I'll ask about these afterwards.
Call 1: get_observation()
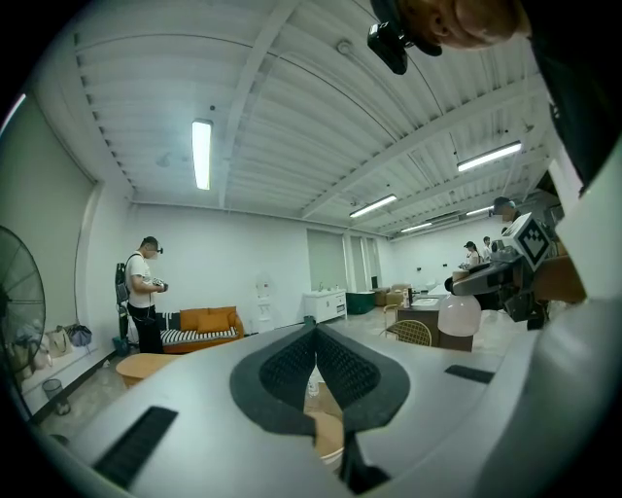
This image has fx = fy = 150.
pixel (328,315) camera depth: 3.43 m.
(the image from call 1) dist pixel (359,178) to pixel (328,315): 3.06 m.
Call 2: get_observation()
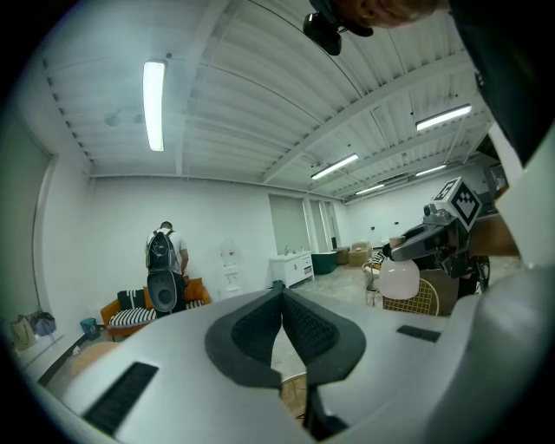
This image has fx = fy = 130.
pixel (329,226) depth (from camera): 5.22 m.
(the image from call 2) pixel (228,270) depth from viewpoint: 2.29 m.
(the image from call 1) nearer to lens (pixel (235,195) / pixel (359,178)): Pixel (359,178).
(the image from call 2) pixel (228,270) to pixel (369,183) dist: 5.51 m.
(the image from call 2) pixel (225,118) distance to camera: 1.47 m.
